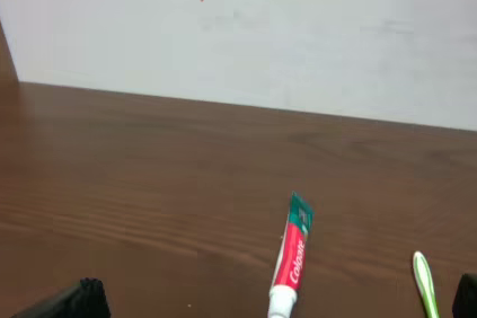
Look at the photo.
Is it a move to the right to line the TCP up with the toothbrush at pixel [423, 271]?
Yes
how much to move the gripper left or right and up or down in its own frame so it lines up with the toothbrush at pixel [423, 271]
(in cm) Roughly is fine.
13 cm to the right / 15 cm down
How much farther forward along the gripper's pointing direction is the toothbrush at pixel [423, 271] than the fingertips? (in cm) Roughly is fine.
17 cm
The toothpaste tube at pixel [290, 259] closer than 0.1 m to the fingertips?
No
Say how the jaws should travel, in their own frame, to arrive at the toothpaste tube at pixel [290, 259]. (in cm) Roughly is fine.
2 cm to the right / 13 cm down / 17 cm forward
